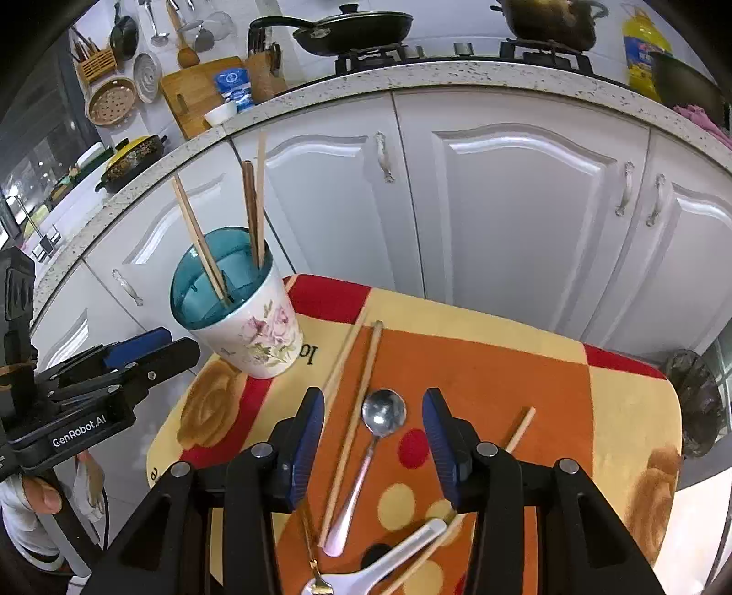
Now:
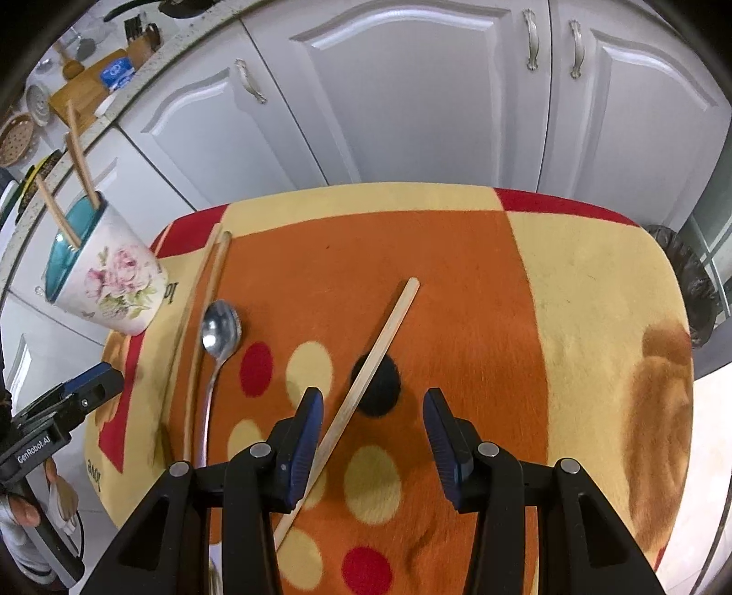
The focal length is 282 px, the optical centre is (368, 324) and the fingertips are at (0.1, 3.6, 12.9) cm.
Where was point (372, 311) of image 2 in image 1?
[503, 425]
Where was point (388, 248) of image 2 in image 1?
[515, 381]
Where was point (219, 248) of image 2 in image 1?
[373, 334]
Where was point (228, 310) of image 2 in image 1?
[398, 401]
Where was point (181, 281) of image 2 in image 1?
[322, 347]
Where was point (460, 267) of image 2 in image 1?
[557, 404]
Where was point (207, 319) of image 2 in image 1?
[376, 402]
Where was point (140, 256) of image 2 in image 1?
[290, 315]
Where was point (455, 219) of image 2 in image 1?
[558, 367]
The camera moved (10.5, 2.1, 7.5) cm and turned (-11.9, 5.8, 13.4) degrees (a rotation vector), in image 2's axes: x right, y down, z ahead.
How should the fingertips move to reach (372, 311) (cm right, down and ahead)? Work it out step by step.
Match in image 1: (503, 425)
Lens distortion: too large to triangulate
Depth ≈ 16.3 cm
Right of the camera = (x − centre x) × depth / focal length = (372 − 368) × 16.3 / 282 = 0.2 cm
Down from the camera = (y − centre y) × depth / focal length = (311 − 324) × 16.3 / 282 = -0.8 cm
From the fingertips = (right, down, depth) − fingertips = (0.2, -0.8, 16.3) − (0.1, 3.6, 12.9) = (0.1, -4.4, 3.4) cm
Between the fingers? no
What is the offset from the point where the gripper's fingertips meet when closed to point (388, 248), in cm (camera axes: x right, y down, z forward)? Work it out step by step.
Match in image 1: (515, 381)
Lens distortion: too large to triangulate
Depth ≈ 17.8 cm
Right of the camera = (x − centre x) × depth / focal length = (388 − 368) × 17.8 / 282 = 1.3 cm
Down from the camera = (y − centre y) × depth / focal length = (248 − 324) × 17.8 / 282 = -4.8 cm
From the fingertips = (right, down, depth) − fingertips = (1.3, -4.8, 17.8) − (0.1, 3.6, 12.9) = (1.2, -8.4, 4.9) cm
Between the fingers? no
